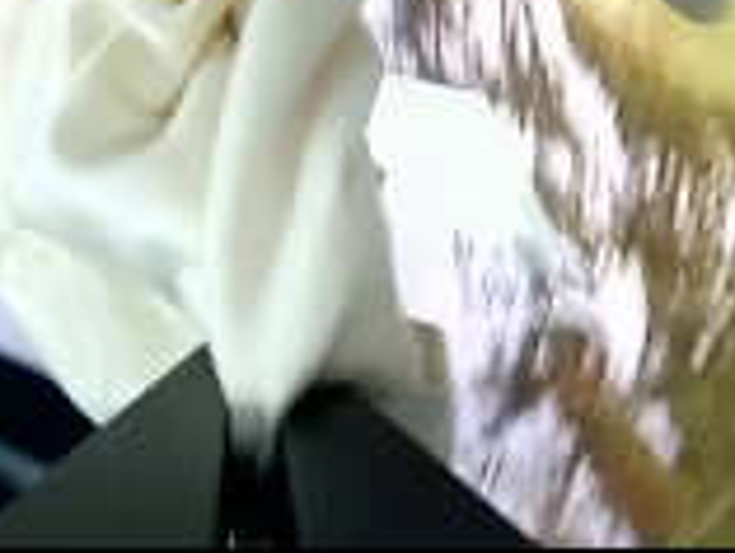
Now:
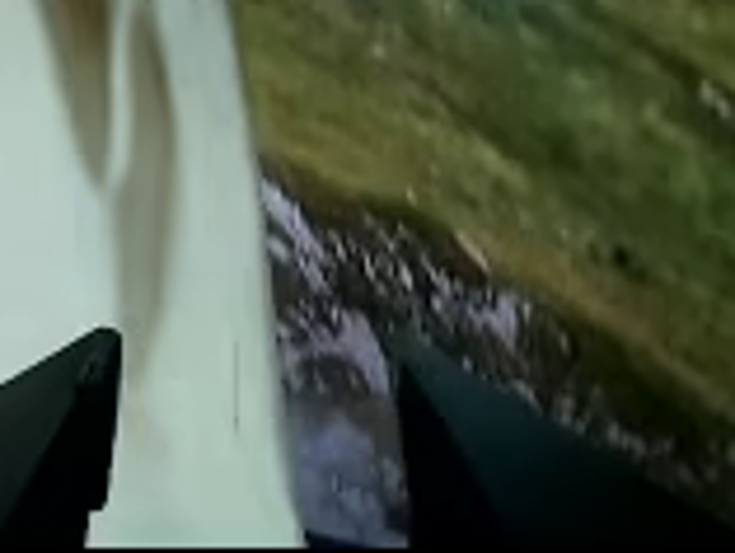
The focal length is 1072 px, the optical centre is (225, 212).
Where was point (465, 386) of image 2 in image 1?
on the gripper
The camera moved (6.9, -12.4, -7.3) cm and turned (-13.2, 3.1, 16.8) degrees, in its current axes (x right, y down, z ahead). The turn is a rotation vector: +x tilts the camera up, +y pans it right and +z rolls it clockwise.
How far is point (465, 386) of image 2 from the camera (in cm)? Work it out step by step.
Match in image 1: it moves with the camera, so can't triangulate
Estimated depth: about 17.0 cm
